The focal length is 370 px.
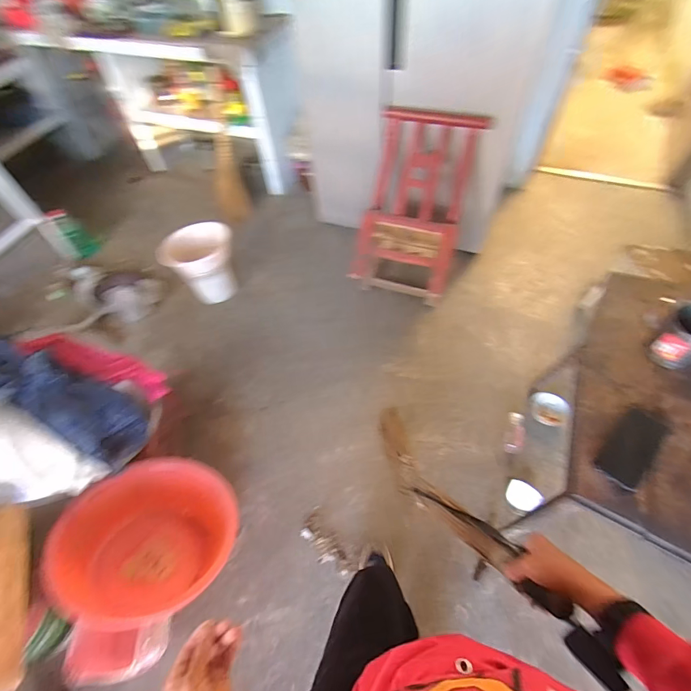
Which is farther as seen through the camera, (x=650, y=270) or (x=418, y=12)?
(x=650, y=270)

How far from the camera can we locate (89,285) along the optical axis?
1870 mm

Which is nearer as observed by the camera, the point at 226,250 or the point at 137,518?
the point at 137,518

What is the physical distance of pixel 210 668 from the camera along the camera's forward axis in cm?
45.8

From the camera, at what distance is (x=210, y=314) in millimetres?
1805

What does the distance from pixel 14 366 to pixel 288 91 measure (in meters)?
1.85

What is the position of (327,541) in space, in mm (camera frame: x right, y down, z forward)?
(-60, 643, 1214)

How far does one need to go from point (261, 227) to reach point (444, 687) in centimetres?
223.3

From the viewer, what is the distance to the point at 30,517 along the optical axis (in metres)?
1.00

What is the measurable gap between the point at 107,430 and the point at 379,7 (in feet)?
5.07

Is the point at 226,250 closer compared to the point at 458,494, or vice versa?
the point at 458,494

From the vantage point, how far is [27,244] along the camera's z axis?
5.965 feet

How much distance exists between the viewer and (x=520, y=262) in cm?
191.1

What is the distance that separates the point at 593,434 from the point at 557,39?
1687 millimetres

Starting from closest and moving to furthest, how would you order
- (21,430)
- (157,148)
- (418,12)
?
(21,430), (418,12), (157,148)

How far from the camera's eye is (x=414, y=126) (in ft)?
4.73

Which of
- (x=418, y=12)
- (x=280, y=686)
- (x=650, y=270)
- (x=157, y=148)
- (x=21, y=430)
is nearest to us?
(x=21, y=430)

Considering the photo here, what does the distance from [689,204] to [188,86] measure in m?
2.83

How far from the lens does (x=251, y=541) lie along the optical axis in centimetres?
123.8

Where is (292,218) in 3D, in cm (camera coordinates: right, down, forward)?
(-31.5, -75.2, 220.3)

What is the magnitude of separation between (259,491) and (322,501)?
0.23 m

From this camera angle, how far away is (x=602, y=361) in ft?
2.69

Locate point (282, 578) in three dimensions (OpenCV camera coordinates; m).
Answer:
(-0.201, 0.740, 1.178)
